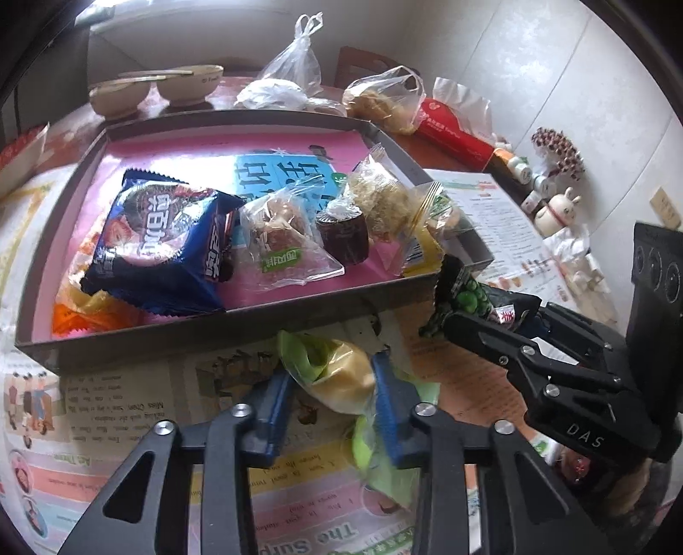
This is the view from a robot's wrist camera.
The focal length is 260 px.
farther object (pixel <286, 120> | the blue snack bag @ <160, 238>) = pixel <286, 120>
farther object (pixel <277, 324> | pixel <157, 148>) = pixel <157, 148>
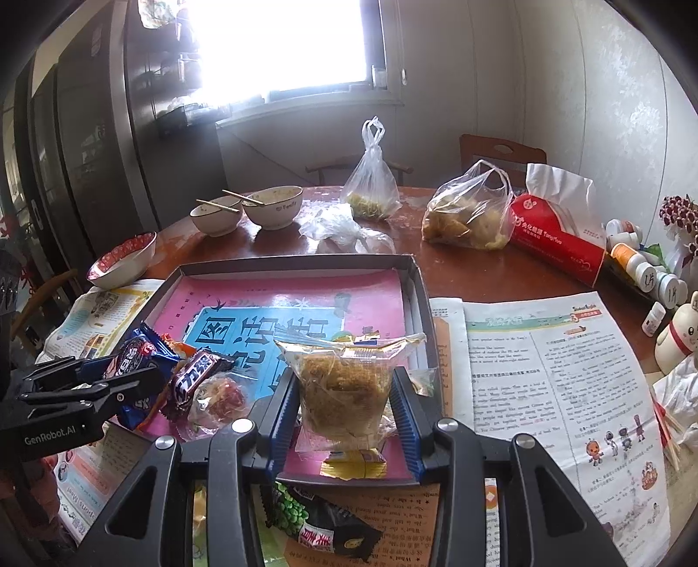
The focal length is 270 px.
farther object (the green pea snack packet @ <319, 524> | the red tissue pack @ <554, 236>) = the red tissue pack
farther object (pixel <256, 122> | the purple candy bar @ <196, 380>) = pixel <256, 122>
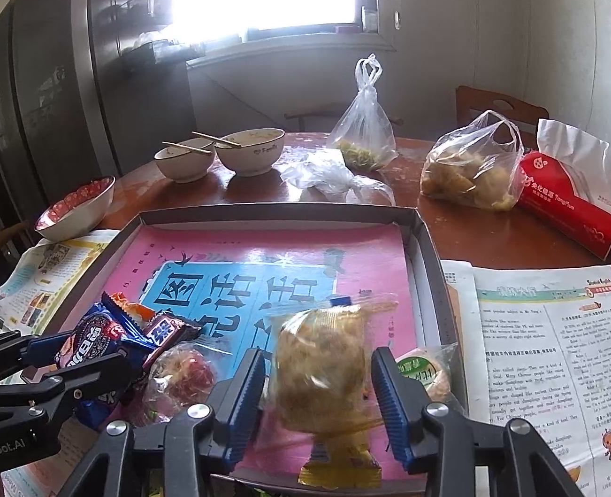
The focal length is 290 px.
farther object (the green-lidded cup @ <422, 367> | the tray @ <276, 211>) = the tray
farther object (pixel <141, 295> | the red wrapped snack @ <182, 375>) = pixel <141, 295>
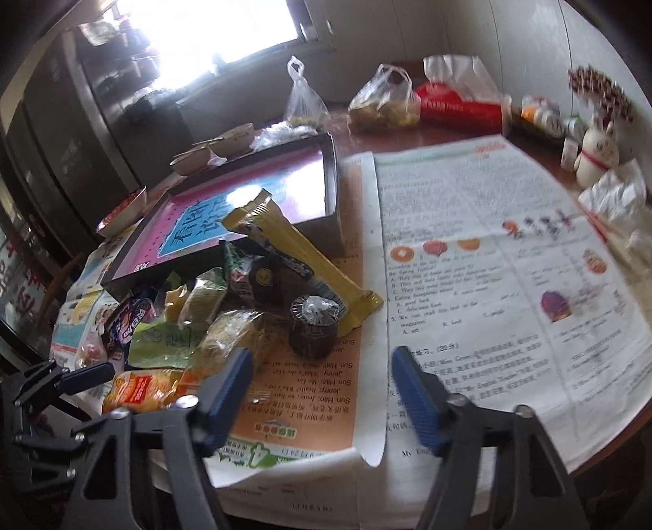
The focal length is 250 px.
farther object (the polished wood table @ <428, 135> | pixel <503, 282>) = the polished wood table @ <428, 135>
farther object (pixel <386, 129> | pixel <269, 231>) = pixel <386, 129>
